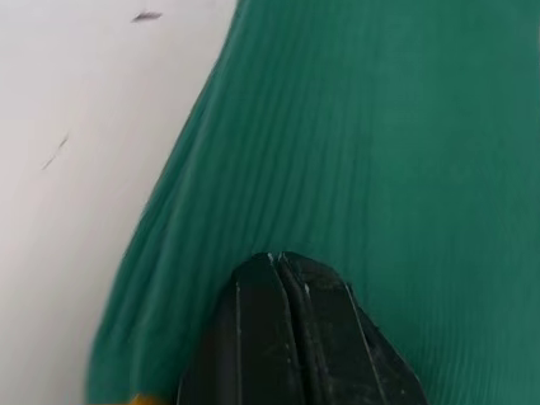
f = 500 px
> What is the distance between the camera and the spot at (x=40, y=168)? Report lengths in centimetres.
11.0 cm
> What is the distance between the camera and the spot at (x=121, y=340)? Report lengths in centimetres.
8.1 cm
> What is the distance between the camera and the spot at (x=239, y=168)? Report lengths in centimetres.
10.2 cm
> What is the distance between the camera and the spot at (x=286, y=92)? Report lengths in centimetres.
11.4 cm
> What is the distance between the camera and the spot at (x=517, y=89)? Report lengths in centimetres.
13.0 cm
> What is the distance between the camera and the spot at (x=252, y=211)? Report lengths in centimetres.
9.8 cm
